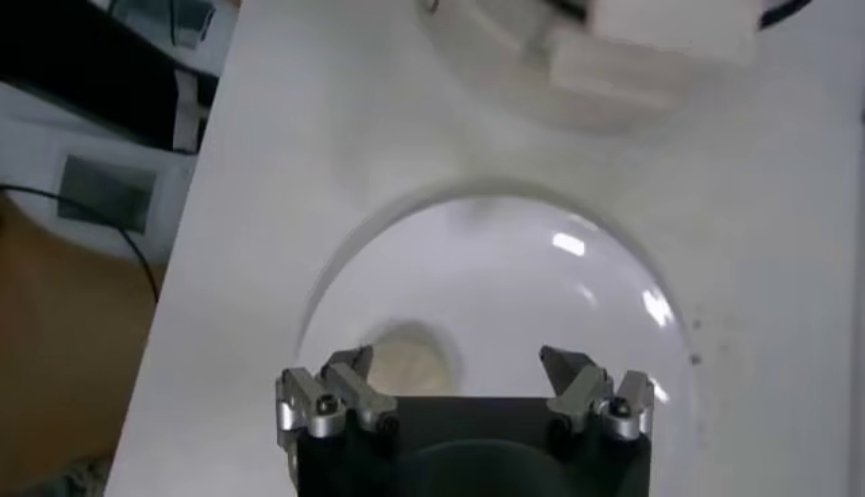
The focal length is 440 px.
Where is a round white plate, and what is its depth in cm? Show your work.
Position in the image: (496, 272)
Endpoints: (353, 258), (694, 383)
Apparent span = √((694 - 353)² + (383 - 258)²) = 363 px
True span ≈ 30.1 cm
Depth = focal length × true span / apparent span = 440 × 30.1 / 363 = 36.5 cm
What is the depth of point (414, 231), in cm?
35.5
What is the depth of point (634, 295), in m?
0.37
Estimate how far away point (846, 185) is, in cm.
41.5
